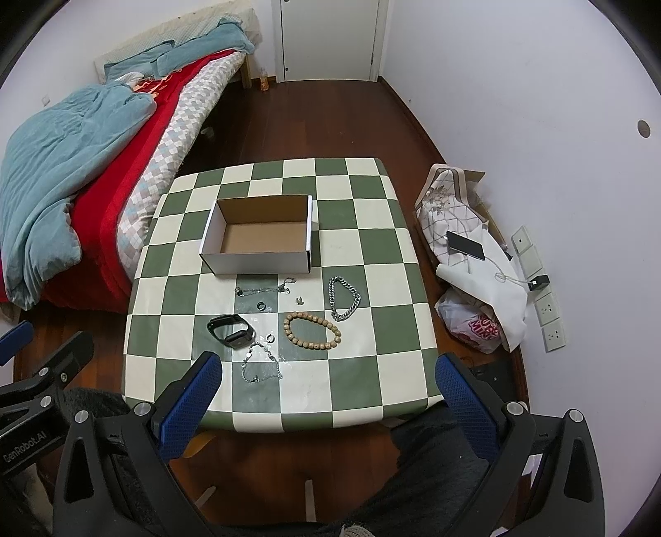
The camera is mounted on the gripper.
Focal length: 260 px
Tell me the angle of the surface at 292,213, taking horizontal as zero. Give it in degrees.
85
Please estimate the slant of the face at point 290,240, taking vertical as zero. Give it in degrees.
90
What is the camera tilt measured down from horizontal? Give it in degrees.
61
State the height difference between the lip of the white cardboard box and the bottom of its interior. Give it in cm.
6.9
